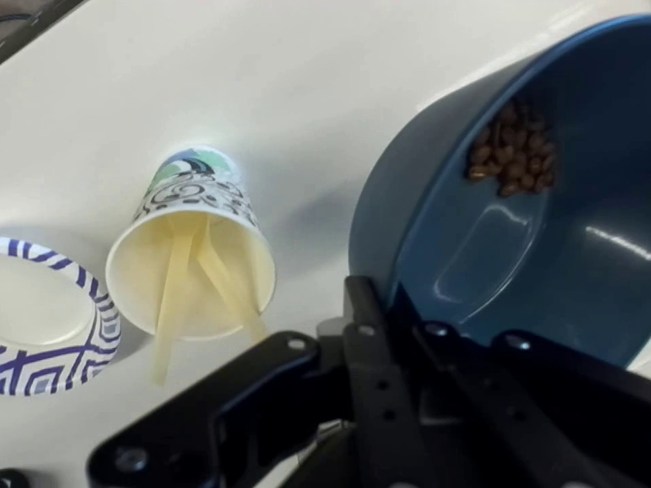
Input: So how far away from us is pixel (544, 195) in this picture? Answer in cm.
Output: About 24.5 cm
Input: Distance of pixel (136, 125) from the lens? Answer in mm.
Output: About 319 mm
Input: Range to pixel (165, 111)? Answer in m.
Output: About 0.318 m
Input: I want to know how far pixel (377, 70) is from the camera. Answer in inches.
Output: About 13.1 in
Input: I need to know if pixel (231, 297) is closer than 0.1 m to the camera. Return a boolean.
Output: False
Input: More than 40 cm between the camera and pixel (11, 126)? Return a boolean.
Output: False
